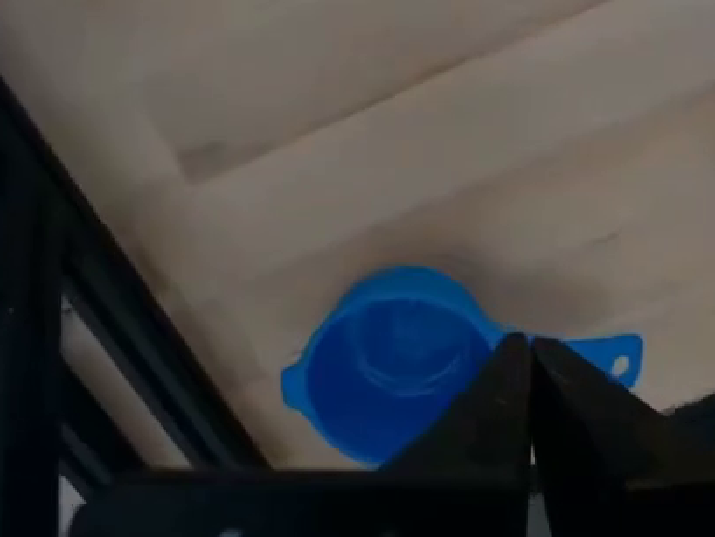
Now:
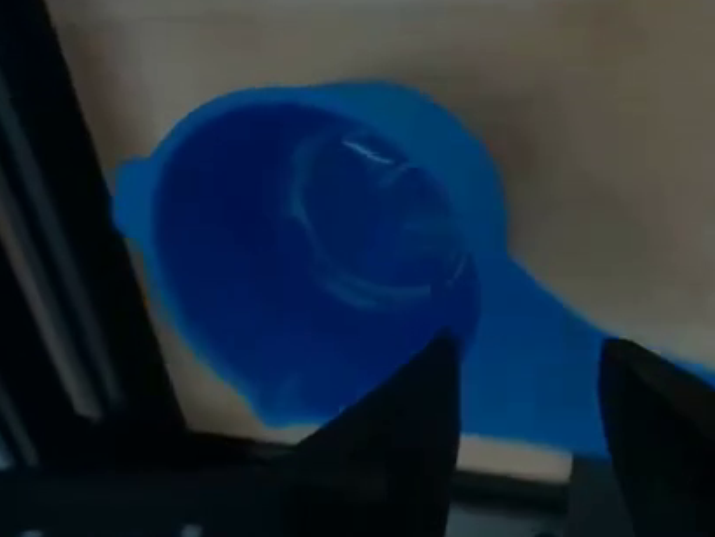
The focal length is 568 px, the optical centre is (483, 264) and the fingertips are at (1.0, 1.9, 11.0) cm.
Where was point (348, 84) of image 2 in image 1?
[370, 279]
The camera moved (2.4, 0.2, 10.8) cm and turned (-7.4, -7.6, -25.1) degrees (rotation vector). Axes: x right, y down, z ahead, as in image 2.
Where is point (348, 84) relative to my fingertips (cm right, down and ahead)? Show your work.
In image 1: (370, 279)
Lens distortion: small
Corrected for the turn = (370, 279) rotated by (7.4, 7.6, 25.1) degrees = (464, 175)
Parallax in x = 464 - 348 = 116 px
Pixels from centre = 464 - 483 = -19 px
Depth = (focal length × move right - pixels from centre × move ahead) / parallax = (568 × 2.4 - (-19) × 10.8) / 116 = (1363.2 - (-205.2)) / 116 = 1568.4 / 116 = 13.5 cm
Right of the camera = (x - centre x) × depth / focal length = (348 - 483) × 13.5 / 568 = -3.2 cm
Down from the camera = (y - centre y) × depth / focal length = (84 - 264) × 13.5 / 568 = -4.3 cm
Offset = (right, down, depth) - fingertips = (-3.2, -4.3, 13.5) - (1.0, 1.9, 11.0) = (-4.2, -6.2, 2.5) cm
Between the fingers? no
